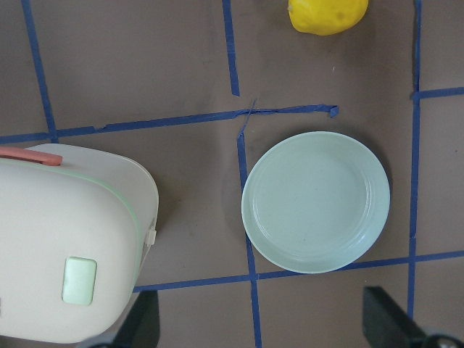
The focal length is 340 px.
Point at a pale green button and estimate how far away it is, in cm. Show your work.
Pixel: (80, 270)
Edges: (64, 279), (94, 283)
Apparent size = √((94 − 64)² + (283 − 279)²) = 30 px
True size ≈ 2.6 cm
Distance from the camera = focal length × true size ÷ apparent size = 340 × 2.6 ÷ 30 = 29.5 cm
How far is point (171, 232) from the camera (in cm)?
47.8
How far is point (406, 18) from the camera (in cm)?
42.2
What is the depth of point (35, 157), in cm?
30.5
